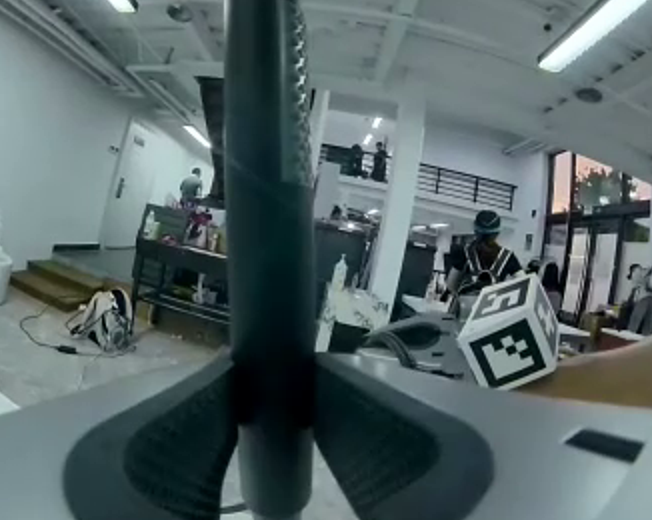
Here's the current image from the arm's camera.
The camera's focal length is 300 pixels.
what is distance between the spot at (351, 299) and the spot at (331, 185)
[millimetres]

I'd say 2165 millimetres.

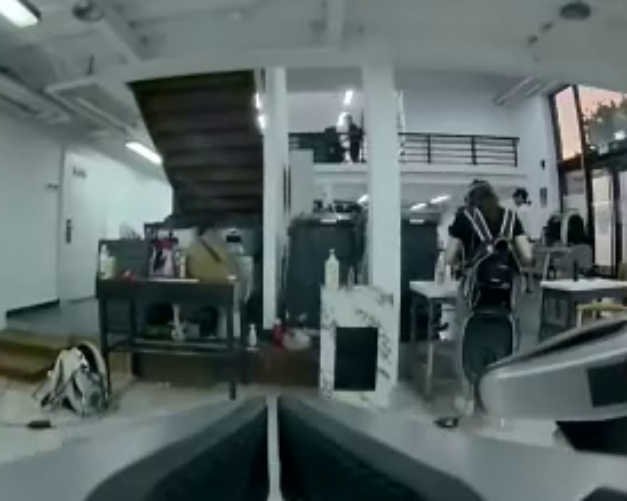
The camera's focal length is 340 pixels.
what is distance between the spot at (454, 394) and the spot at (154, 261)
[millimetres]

I'd say 2514 millimetres.

